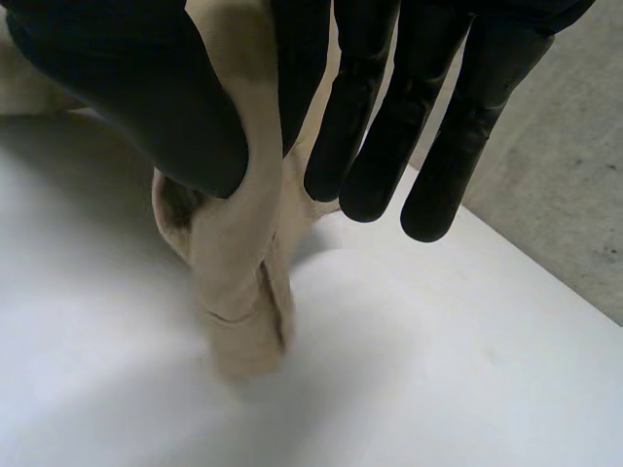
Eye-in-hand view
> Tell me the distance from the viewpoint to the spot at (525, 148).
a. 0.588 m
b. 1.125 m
a.
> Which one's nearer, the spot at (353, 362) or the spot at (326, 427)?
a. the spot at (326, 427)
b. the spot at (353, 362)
a.
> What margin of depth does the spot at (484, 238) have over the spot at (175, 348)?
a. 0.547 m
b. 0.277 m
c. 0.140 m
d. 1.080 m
b.
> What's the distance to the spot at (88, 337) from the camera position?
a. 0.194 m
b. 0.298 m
b.
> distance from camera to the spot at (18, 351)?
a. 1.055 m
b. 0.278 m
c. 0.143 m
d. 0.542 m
b.
